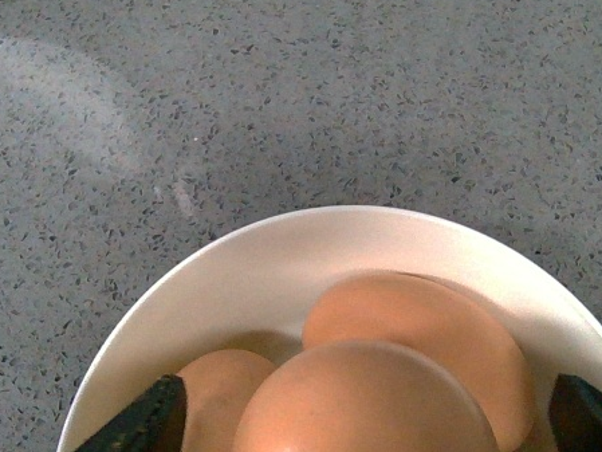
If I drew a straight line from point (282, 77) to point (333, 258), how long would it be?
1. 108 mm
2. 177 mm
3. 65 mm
1
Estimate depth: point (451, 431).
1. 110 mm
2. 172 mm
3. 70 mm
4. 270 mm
3
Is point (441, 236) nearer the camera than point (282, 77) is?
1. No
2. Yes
2
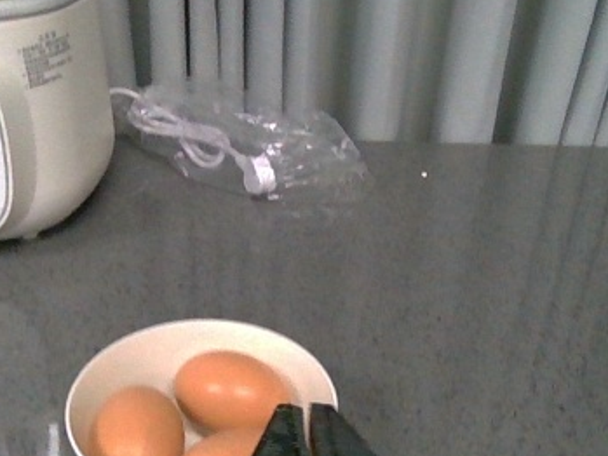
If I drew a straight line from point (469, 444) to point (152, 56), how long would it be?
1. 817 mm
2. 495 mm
2
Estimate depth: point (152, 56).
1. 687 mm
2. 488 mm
1
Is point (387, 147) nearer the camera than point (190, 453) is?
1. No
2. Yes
1
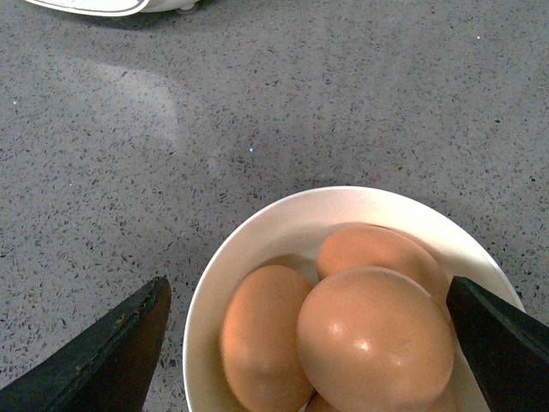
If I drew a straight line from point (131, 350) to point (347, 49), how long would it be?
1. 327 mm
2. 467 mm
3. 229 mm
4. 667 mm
3
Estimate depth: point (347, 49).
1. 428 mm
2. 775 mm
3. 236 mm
3
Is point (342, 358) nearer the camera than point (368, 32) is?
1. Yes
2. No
1
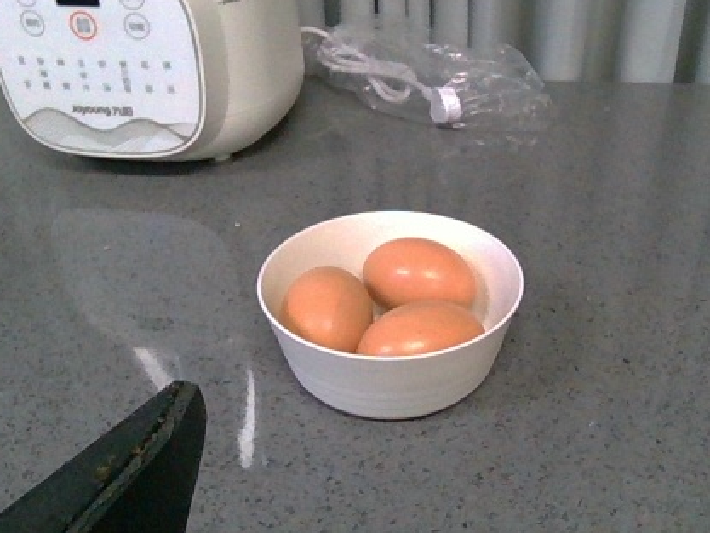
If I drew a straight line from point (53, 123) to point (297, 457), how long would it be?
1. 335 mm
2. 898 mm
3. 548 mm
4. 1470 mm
1
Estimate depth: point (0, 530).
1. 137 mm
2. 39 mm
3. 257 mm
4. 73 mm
4
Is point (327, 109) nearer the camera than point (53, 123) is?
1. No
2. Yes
1
